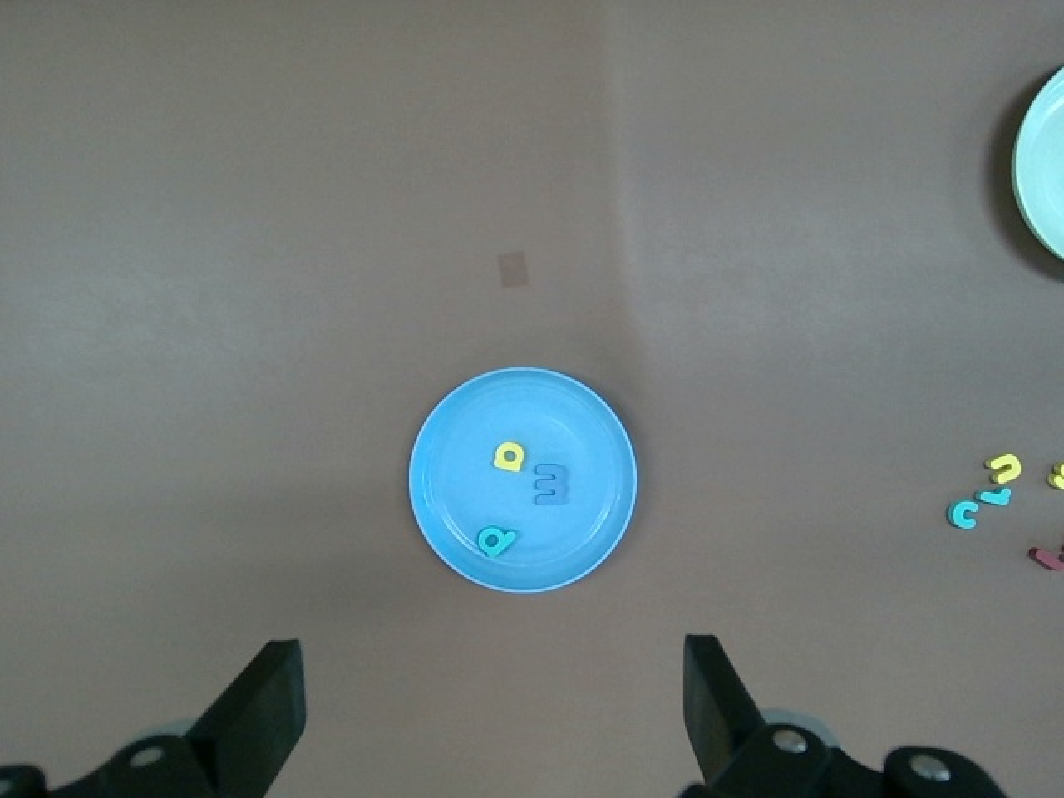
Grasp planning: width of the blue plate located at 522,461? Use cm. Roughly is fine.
20 centimetres

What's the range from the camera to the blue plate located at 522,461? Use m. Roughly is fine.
0.58 metres

